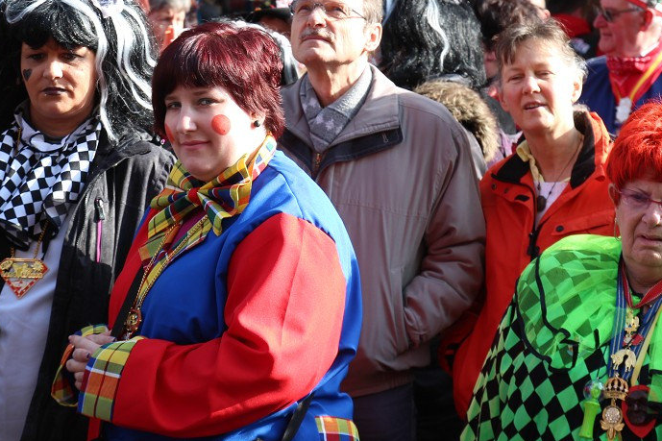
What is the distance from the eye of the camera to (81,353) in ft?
8.75

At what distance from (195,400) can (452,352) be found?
146cm

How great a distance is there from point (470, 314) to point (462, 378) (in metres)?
0.25

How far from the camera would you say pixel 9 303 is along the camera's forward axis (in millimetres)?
3152

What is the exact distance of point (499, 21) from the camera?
4.95 meters

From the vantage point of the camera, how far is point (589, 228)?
341 centimetres

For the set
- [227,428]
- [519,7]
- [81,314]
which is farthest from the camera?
[519,7]

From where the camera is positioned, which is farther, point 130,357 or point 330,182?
point 330,182

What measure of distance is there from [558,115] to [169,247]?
57.7 inches

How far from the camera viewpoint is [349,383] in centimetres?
353

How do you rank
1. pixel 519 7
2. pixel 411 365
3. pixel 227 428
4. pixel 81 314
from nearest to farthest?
pixel 227 428 → pixel 81 314 → pixel 411 365 → pixel 519 7

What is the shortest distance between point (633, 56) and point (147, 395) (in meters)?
3.49

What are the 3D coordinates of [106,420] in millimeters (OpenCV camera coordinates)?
(-501, 446, 2581)

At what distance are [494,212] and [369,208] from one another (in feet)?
1.46

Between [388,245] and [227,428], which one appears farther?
[388,245]

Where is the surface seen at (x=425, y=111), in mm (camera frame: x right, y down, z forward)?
(304, -350, 3665)

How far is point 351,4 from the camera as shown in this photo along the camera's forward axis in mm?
3706

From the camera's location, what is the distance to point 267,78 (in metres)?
2.79

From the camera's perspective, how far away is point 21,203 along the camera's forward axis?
10.2 ft

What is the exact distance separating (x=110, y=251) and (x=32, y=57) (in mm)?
608

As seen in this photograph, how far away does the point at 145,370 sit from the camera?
2.51 metres

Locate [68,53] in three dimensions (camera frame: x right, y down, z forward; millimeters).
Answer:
(-734, -468, 3215)

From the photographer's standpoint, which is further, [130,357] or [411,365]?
[411,365]
